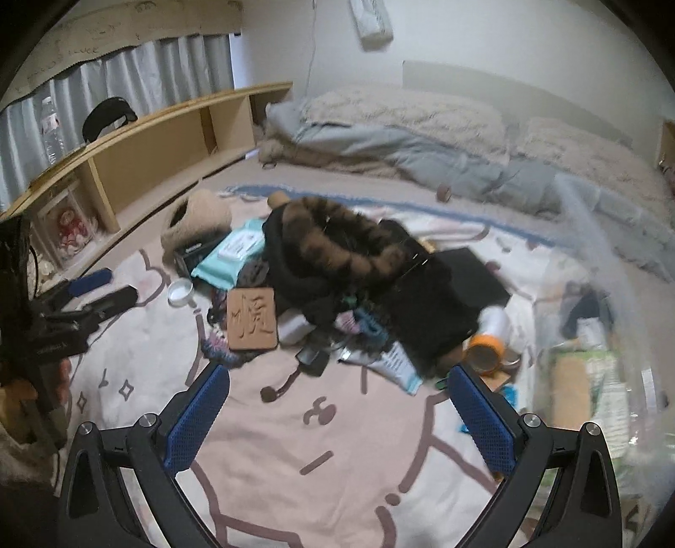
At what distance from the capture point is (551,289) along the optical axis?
0.299 metres

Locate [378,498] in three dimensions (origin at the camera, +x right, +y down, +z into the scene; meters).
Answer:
(0.035, 0.187, 0.177)

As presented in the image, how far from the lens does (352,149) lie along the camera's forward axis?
0.700 m

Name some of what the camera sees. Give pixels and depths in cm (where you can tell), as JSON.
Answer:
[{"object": "orange tape roll", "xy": [485, 353], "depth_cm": 23.0}, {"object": "clear plastic bin", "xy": [591, 295]}, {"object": "block", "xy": [252, 318], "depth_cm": 30.7}, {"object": "black flat box", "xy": [472, 274], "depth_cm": 31.9}]

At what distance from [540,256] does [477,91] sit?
86.5 centimetres

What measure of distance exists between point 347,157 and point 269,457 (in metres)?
0.789

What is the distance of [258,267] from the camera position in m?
0.341

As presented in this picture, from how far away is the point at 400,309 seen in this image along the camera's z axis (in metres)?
0.279

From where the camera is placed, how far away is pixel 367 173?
0.739 meters

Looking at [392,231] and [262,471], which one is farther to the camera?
[392,231]

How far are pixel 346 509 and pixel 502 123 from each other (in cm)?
96.6

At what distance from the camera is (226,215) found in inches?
18.06

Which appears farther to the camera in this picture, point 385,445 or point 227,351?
point 227,351

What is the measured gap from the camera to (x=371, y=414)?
24.1 cm

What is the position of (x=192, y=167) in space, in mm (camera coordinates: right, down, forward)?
(-636, -530, 900)

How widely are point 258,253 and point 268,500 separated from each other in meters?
0.319

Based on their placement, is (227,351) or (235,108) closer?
(227,351)

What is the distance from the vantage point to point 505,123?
1.946 feet
